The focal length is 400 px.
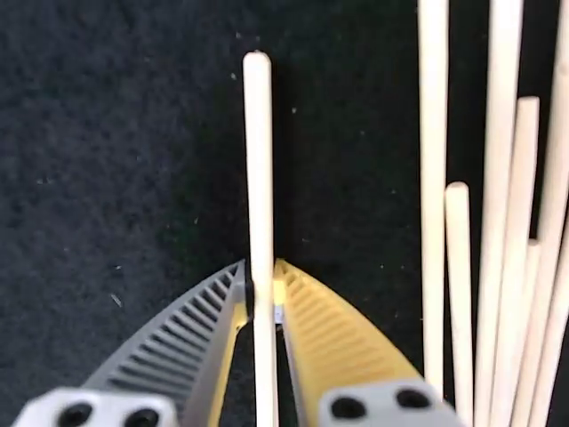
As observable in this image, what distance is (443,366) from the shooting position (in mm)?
129

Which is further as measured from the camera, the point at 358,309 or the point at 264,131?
the point at 358,309

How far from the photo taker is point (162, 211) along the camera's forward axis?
0.099m

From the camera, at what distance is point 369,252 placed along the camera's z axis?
0.346ft

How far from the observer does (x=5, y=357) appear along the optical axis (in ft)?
0.400

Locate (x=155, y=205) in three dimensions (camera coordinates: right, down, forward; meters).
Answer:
(-0.032, -0.002, 0.099)

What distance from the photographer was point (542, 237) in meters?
0.107

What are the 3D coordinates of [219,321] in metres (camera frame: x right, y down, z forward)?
(-0.016, 0.026, 0.097)

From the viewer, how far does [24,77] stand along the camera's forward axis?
8.5 centimetres

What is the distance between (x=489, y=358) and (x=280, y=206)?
0.273ft

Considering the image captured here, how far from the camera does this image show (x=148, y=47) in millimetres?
82

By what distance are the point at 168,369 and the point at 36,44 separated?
0.236 feet

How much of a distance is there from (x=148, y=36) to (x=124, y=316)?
0.075 metres

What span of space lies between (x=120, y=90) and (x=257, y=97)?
30mm

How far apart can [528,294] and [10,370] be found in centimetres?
15.7

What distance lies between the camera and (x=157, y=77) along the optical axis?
85 millimetres

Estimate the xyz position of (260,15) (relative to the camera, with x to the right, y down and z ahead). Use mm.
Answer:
(-5, -39, 80)

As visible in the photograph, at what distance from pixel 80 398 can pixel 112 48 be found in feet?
0.222

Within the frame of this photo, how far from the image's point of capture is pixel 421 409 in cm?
7.2

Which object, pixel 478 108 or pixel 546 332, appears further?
pixel 546 332

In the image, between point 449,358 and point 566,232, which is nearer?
point 566,232
